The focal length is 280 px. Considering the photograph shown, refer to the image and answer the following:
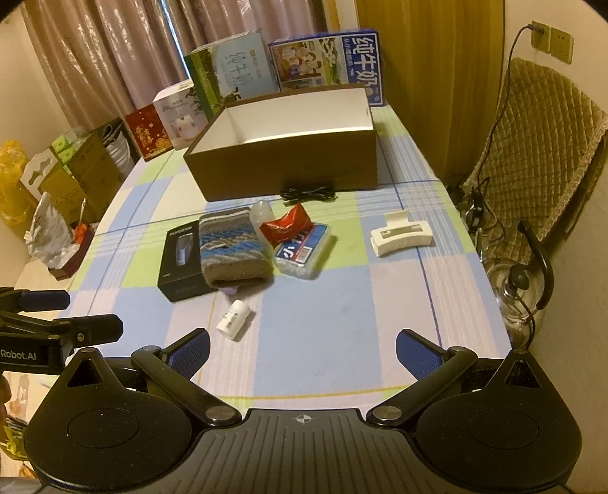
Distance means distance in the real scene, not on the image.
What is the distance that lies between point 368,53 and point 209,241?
0.61m

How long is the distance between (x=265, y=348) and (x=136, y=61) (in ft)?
5.87

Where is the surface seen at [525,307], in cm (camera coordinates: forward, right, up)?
(41.5, 42.4, -8.7)

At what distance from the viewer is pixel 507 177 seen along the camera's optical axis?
28.07 inches

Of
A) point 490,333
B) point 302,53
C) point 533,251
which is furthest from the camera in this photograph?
point 302,53

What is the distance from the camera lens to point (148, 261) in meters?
0.49

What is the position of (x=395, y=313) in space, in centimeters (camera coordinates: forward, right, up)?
(33.8, 11.5, -6.3)

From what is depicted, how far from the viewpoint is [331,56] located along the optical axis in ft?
1.93

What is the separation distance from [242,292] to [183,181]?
39.7 centimetres

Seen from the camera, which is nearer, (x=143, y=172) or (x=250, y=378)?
(x=250, y=378)

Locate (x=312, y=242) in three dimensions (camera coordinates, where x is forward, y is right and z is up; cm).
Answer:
(39.6, 1.2, 2.8)

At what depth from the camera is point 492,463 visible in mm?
35

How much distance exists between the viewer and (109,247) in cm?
54.6

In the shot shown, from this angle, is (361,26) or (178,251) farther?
(361,26)

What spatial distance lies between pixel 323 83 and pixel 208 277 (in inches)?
23.97

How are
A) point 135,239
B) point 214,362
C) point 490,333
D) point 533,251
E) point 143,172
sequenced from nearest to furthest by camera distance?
point 490,333, point 214,362, point 533,251, point 135,239, point 143,172

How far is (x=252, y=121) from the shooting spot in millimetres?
641

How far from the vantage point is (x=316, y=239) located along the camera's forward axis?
0.40 metres

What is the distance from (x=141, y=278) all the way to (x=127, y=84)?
156.4cm

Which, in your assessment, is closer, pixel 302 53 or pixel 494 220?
pixel 302 53

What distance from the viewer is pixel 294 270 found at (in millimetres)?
391

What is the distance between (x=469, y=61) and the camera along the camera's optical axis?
625 mm

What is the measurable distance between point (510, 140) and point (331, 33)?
2.036 feet
